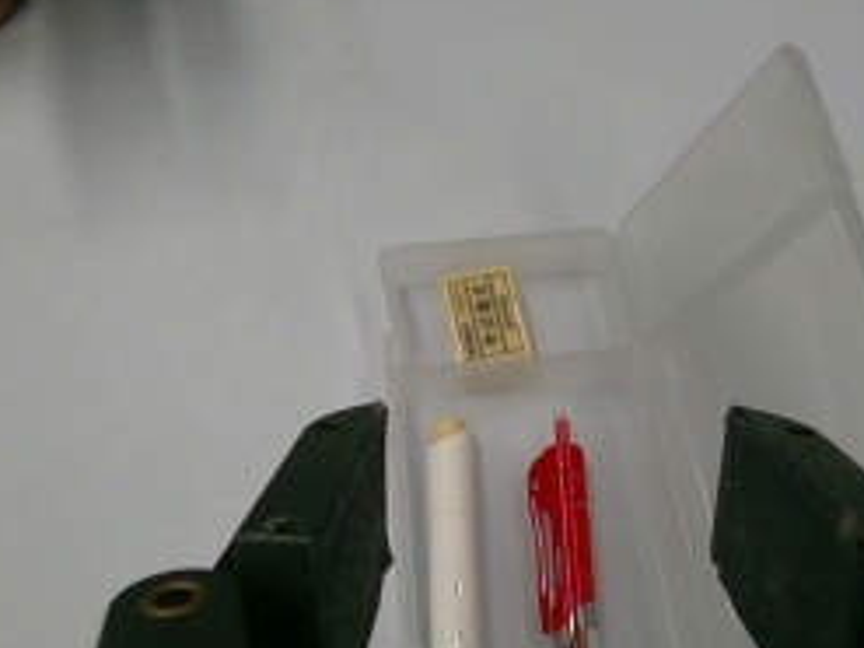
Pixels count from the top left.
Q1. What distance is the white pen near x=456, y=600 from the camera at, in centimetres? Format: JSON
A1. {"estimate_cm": 19.8}

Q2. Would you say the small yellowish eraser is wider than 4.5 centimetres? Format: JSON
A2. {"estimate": false}

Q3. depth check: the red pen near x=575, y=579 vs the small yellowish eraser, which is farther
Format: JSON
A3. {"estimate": "small yellowish eraser"}

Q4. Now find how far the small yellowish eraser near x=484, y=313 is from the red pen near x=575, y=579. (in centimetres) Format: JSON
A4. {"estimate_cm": 8.1}

